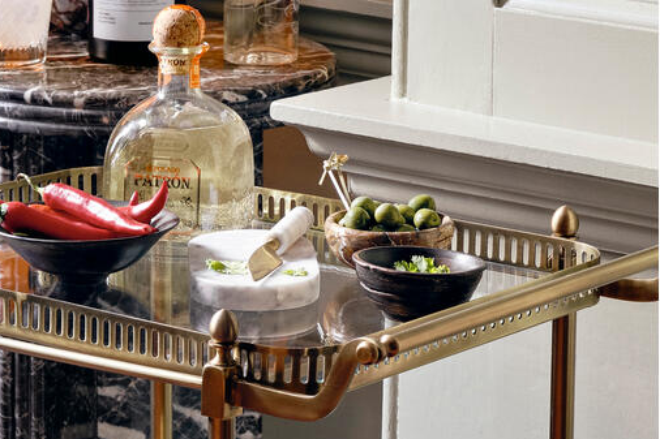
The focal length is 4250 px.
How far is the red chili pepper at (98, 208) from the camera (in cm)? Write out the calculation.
Edges: (41, 206), (161, 213)
Physical size ≈ 9.2 cm
Apparent size = √((161 - 41)² + (213 - 206)²) = 120 px
Depth = focal length · physical size / apparent size = 4250 · 9.2 / 120 = 325.8 cm
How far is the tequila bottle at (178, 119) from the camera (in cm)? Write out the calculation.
Edges: (180, 4), (180, 233)
Physical size ≈ 18.3 cm
Apparent size = 233 - 4 = 229 px
Depth = focal length · physical size / apparent size = 4250 · 18.3 / 229 = 339.6 cm
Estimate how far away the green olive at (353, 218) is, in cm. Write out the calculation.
Edges: (338, 221), (372, 221)
Physical size ≈ 2.6 cm
Apparent size = 372 - 338 = 34 px
Depth = focal length · physical size / apparent size = 4250 · 2.6 / 34 = 325.0 cm
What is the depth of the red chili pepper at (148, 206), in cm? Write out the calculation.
Edges: (165, 180), (140, 223)
Physical size ≈ 3.9 cm
Apparent size = √((165 - 140)² + (223 - 180)²) = 50 px
Depth = focal length · physical size / apparent size = 4250 · 3.9 / 50 = 331.5 cm
